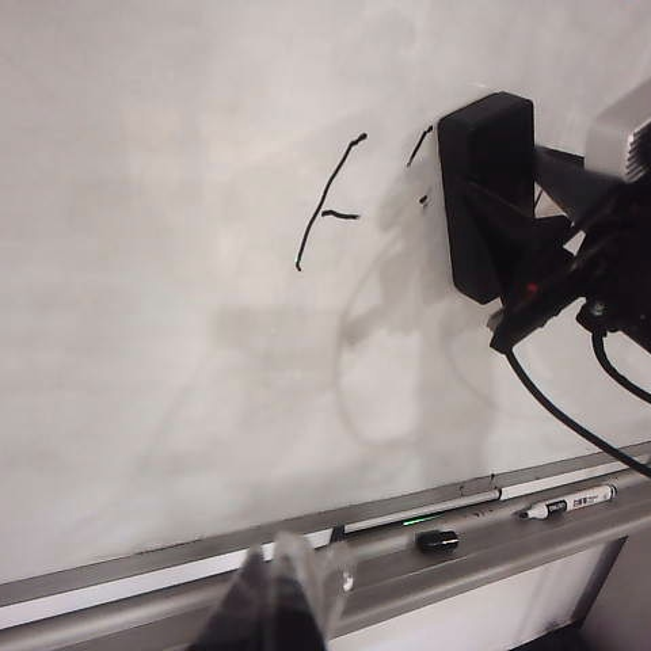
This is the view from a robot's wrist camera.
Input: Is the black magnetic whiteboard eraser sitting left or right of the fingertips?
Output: Right.
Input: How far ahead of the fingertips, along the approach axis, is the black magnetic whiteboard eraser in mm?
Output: 288 millimetres.
